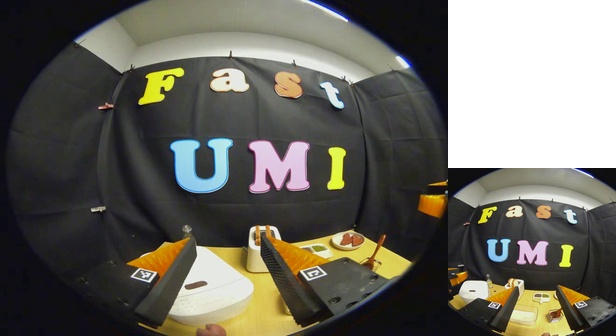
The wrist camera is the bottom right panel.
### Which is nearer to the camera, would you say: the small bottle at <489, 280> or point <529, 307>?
Looking at the small bottle at <489, 280> and point <529, 307>, what sits nearer the lens is point <529, 307>.

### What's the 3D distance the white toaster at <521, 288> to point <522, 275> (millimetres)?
The real-world distance between the white toaster at <521, 288> and point <522, 275> is approximately 231 millimetres.

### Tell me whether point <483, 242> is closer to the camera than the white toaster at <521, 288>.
No

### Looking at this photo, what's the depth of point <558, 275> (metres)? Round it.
The estimated depth of point <558, 275> from the camera is 0.83 metres.

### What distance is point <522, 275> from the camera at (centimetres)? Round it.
The range from the camera to point <522, 275> is 85 centimetres.

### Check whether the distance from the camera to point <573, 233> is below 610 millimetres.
No

